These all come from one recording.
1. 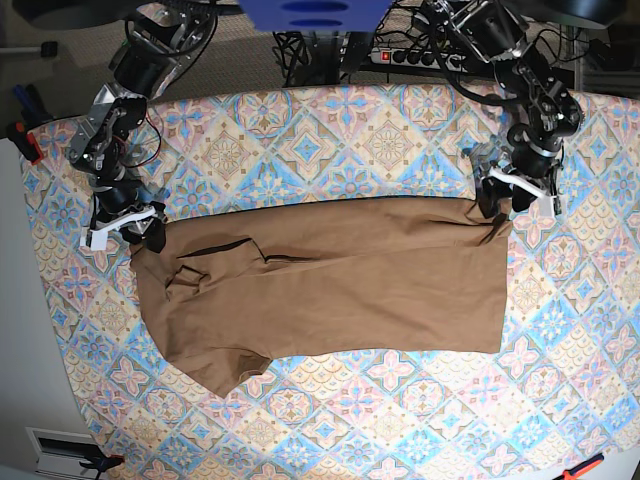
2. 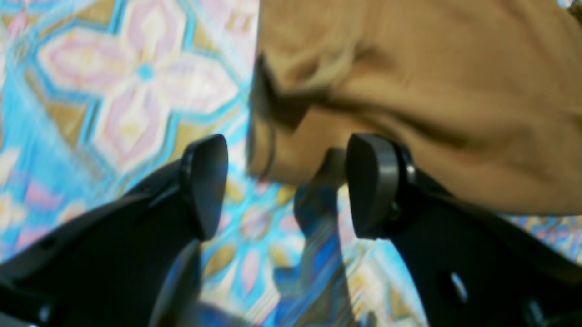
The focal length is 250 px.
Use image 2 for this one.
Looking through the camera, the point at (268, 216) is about 12.9 cm away.
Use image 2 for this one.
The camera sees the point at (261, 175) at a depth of 13.1 cm.
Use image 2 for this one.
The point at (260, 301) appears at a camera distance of 12.0 cm.
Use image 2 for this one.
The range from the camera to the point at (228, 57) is 14.0 cm.
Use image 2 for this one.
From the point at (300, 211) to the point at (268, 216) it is 1.8 cm.
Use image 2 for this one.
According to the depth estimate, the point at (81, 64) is 11.5 cm from the camera.
